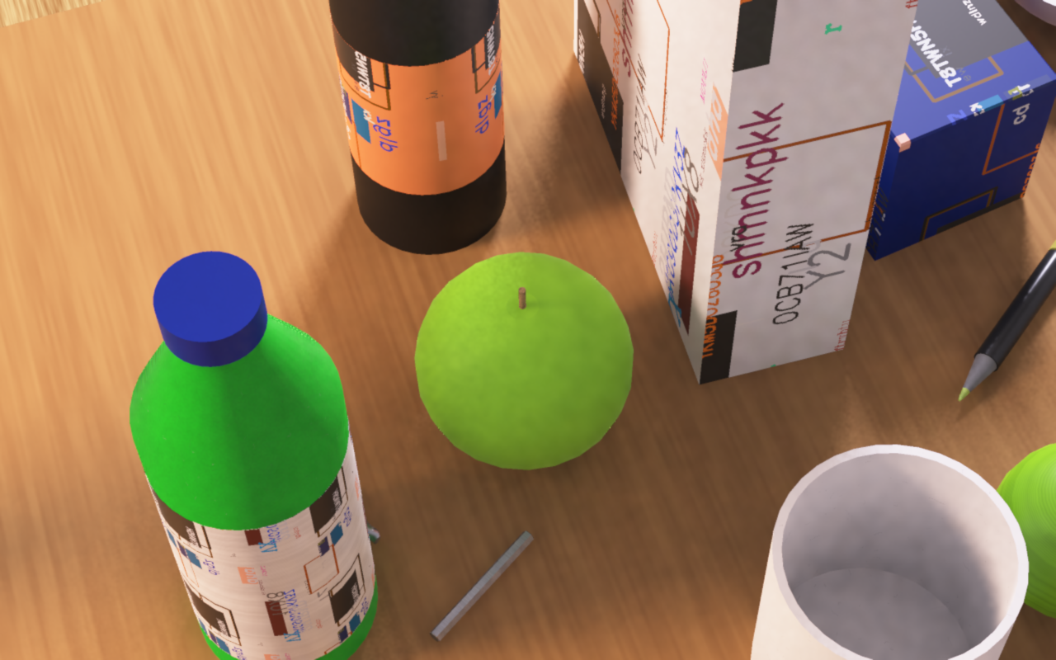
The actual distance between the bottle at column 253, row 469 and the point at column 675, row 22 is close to 0.207 m.
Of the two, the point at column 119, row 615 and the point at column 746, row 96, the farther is the point at column 119, row 615.
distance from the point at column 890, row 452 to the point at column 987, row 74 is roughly 0.175 m
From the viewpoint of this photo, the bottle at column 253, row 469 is 0.599 m away.
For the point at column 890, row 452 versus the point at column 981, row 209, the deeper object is the point at column 981, row 209.
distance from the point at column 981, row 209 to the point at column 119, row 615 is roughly 0.365 m
